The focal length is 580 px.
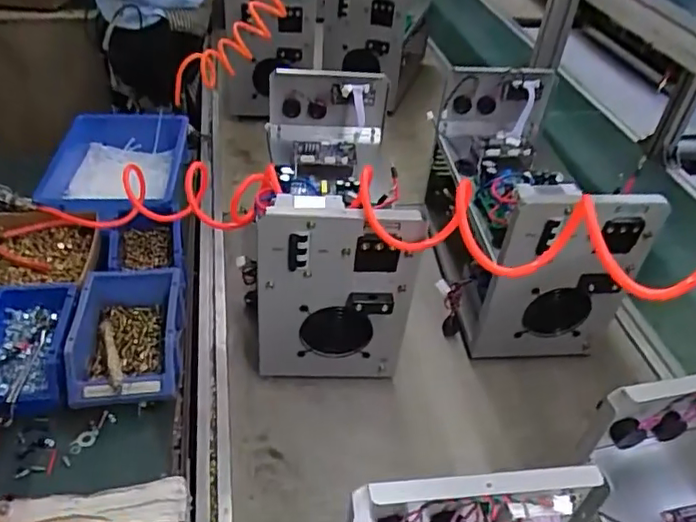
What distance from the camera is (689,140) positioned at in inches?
55.78

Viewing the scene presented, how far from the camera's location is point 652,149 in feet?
4.20

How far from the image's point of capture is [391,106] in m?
1.37

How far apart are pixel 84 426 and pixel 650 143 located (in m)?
1.22

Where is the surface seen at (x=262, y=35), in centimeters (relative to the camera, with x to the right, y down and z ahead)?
(-15.7, -41.4, 106.7)

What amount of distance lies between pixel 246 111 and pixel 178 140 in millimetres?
302

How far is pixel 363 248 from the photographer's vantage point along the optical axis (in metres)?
0.62

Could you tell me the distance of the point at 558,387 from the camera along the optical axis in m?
0.77

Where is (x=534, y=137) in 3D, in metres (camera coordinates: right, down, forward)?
(0.314, -0.208, 0.992)

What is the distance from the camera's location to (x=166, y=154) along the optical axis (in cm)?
109.1

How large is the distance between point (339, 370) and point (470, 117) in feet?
1.57

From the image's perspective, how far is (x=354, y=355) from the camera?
743 millimetres

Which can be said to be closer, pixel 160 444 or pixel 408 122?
pixel 160 444

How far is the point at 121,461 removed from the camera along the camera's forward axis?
651 mm

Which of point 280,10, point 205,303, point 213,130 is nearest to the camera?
point 205,303

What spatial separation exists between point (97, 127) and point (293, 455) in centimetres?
74.7

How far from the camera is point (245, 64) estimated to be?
1.21m

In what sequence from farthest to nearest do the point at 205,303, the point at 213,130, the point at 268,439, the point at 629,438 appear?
the point at 213,130 → the point at 205,303 → the point at 268,439 → the point at 629,438

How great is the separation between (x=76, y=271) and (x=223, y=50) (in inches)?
19.76

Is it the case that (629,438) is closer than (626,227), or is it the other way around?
(629,438)

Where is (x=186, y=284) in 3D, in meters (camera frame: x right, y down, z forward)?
(-0.233, 0.034, 0.836)

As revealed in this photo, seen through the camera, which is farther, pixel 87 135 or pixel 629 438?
pixel 87 135

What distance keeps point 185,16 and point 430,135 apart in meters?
0.70
